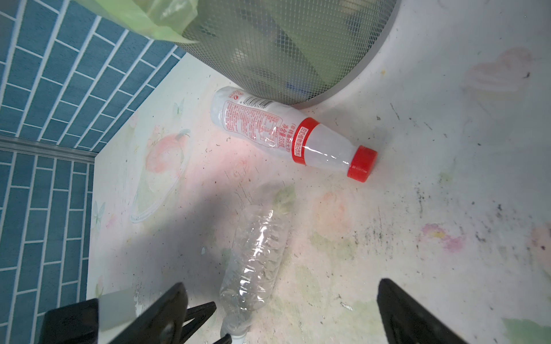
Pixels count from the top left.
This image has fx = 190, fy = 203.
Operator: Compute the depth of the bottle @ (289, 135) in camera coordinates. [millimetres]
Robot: approx. 195 millimetres
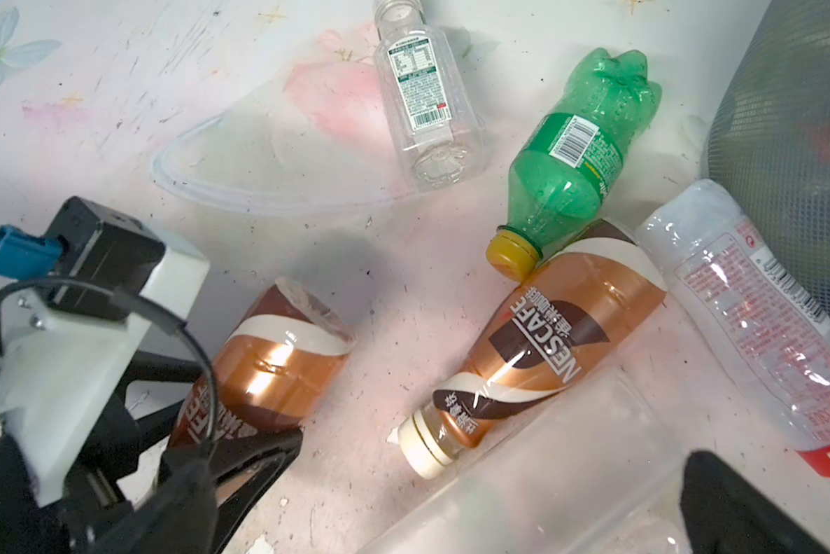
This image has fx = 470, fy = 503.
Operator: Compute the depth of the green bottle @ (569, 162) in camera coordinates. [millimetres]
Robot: approx. 281 millimetres
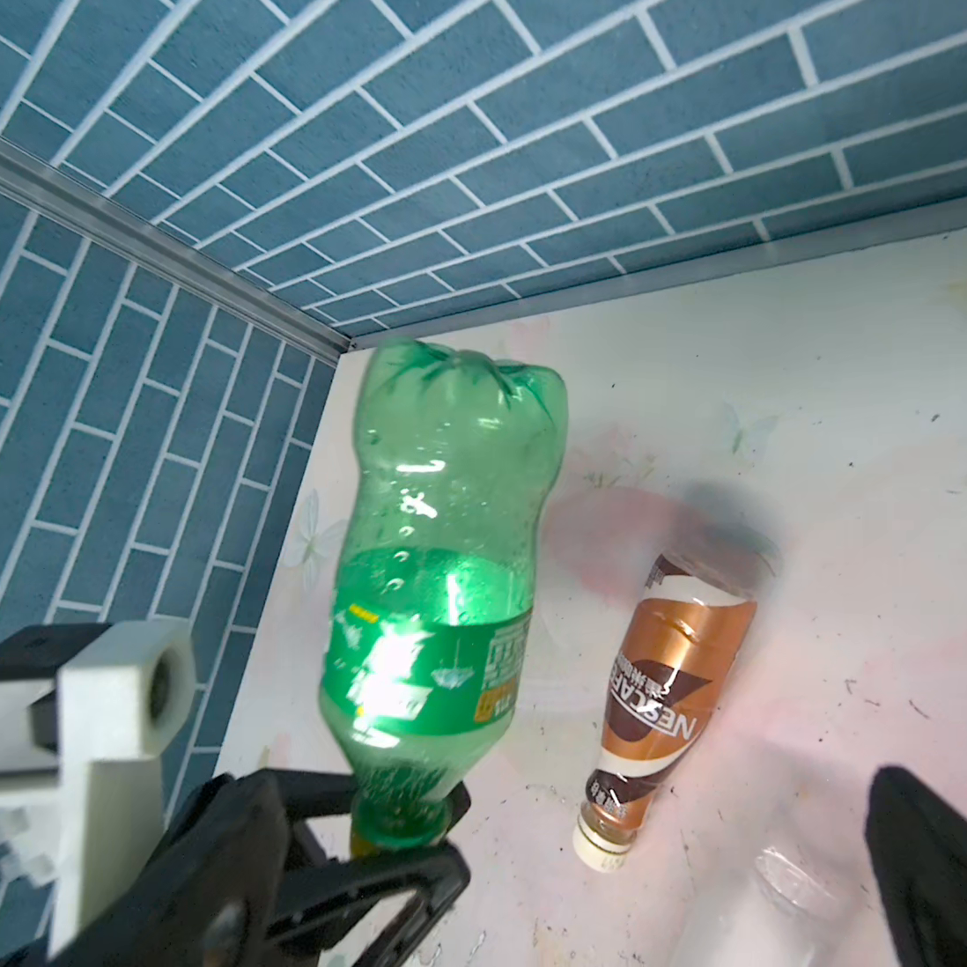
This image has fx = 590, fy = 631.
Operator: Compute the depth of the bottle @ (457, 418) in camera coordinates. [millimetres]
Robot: approx. 171 millimetres
